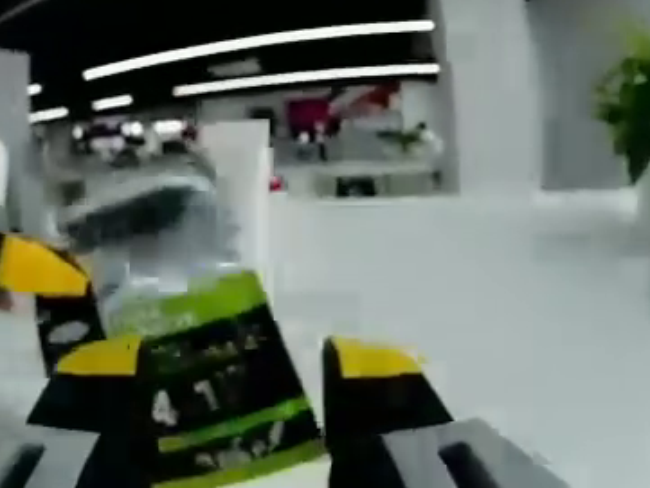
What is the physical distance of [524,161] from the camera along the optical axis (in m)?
2.496

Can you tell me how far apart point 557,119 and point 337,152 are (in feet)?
8.843

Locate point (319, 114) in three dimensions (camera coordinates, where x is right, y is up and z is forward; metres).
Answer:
(-0.042, 1.716, 4.916)

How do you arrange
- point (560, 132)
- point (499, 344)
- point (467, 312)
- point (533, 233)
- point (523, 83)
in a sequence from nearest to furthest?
1. point (499, 344)
2. point (467, 312)
3. point (533, 233)
4. point (523, 83)
5. point (560, 132)

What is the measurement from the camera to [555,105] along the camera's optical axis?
3.202m

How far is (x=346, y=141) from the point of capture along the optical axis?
15.713ft

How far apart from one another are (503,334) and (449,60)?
2599mm

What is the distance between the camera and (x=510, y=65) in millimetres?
2333

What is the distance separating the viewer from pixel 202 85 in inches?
195.50

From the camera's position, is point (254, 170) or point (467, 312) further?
point (467, 312)

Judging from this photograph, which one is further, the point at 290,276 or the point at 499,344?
the point at 290,276

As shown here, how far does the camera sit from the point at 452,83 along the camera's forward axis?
245.5cm

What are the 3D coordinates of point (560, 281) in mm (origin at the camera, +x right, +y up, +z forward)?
(291, -59, 404)

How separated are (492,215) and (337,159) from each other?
4008 mm

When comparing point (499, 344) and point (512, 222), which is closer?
point (499, 344)

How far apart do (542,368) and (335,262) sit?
1.138 ft

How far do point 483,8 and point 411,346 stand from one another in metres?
2.827

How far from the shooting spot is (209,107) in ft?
17.164

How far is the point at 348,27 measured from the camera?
13.919 ft

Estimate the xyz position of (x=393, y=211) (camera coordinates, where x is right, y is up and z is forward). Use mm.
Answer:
(168, 75, 927)

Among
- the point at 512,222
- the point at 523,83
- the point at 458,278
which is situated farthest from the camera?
the point at 523,83

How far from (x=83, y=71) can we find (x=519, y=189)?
5492 millimetres

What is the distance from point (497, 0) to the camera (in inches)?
86.77
